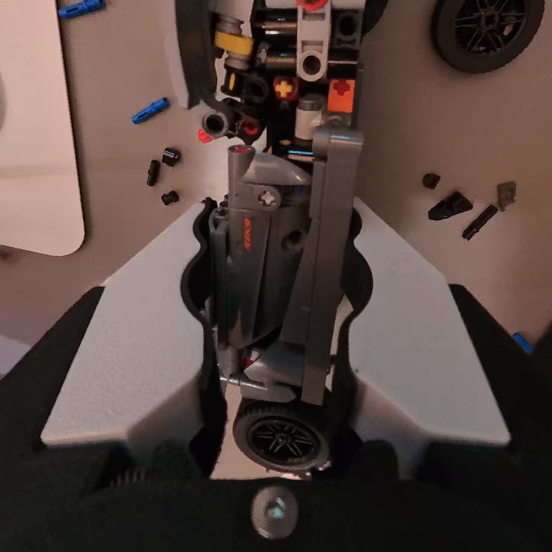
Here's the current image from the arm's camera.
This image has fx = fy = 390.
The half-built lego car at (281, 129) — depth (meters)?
The depth is 0.117 meters.
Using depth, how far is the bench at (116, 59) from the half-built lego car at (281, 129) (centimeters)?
I get 13.9 centimeters.
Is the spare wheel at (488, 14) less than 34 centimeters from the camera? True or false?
true
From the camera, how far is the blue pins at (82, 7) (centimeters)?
It's roughly 18.1 centimeters from the lens.
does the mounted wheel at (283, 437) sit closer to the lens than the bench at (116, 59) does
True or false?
true
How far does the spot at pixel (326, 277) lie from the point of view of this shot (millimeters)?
About 113 millimeters from the camera.
